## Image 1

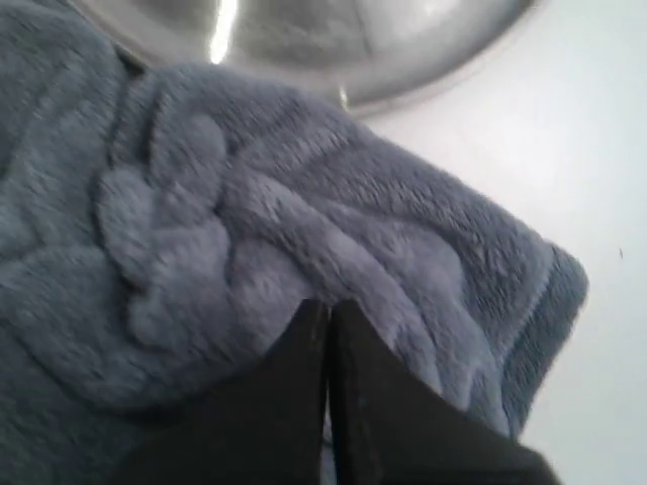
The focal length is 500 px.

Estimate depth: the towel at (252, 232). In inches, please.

6.7

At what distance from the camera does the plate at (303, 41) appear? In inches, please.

8.5

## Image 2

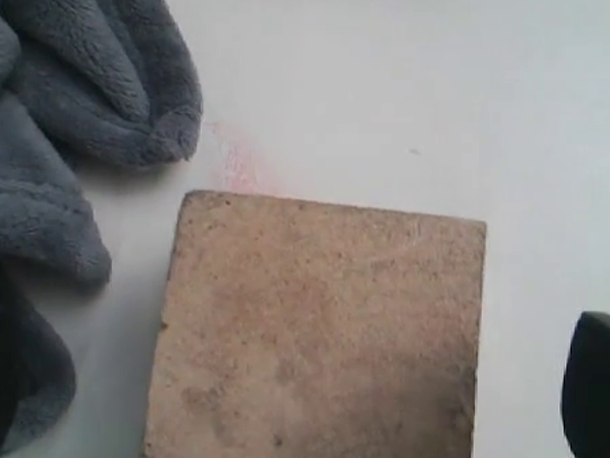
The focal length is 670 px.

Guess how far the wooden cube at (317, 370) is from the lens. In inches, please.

6.1

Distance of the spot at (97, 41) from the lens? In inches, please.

8.9

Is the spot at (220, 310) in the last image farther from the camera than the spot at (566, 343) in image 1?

no

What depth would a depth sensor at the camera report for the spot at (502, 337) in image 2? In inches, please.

9.1

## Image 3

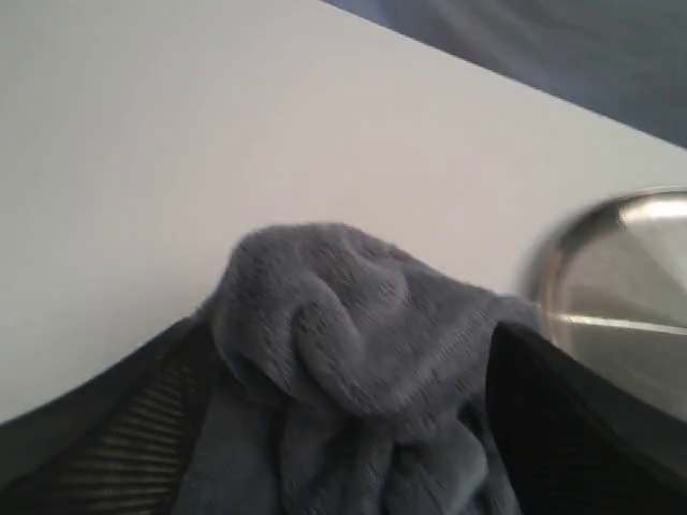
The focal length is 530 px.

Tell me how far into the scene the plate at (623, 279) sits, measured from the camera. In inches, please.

15.1

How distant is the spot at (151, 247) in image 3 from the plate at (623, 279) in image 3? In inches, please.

14.2

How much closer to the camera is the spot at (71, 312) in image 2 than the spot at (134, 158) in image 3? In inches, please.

9.6

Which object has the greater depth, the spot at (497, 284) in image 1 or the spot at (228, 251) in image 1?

spot at (497, 284) in image 1

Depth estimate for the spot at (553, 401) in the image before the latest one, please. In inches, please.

9.0

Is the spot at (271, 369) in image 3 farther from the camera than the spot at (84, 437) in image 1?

yes

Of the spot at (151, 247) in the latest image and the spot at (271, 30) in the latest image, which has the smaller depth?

spot at (151, 247) in the latest image

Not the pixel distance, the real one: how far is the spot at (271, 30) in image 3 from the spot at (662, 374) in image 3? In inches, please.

20.0

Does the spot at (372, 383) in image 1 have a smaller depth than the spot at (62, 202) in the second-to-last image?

yes

